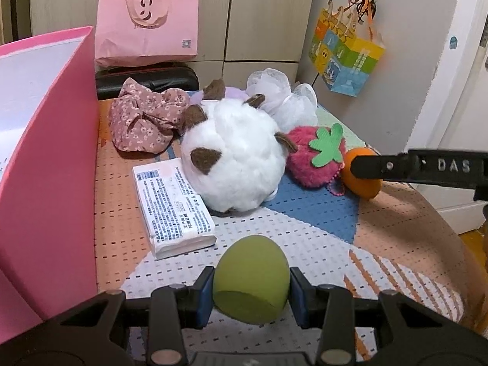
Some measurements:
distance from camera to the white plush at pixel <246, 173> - 18.3 centimetres
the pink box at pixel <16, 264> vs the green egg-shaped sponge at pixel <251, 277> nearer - The pink box
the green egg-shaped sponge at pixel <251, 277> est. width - 3.6 centimetres
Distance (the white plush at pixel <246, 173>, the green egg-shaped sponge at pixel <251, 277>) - 7.7 centimetres
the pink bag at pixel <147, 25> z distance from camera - 69.4 centimetres
